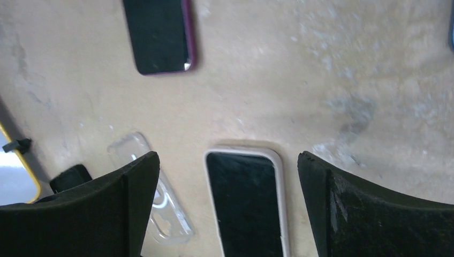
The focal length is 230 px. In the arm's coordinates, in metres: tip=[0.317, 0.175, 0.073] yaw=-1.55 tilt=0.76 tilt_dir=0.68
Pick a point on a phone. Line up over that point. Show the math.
Phone: pixel (243, 168)
Spot straight below the gripper: (263, 131)
Error right in the picture: about -0.014 m
Error up in the picture: about -0.034 m
Picture right, in the arm's axes = (cos(yaw), sin(yaw)) = (cos(-1.55), sin(-1.55)) = (0.021, -1.000)
Picture up, in the arm's axes = (-sin(yaw), cos(yaw)) = (1.000, 0.021)
Move = error right * picture right + error up * picture up = -0.014 * (0.021, -1.000) + (-0.034) * (1.000, 0.021) = (-0.034, 0.013) m
Goal = tip + move = (0.317, 0.175) + (-0.034, 0.013) = (0.283, 0.188) m
Length of the move = sqrt((-0.034)^2 + 0.013^2) = 0.036 m
Lined up before moving (within 0.02 m)? 0.036 >= 0.02, so no
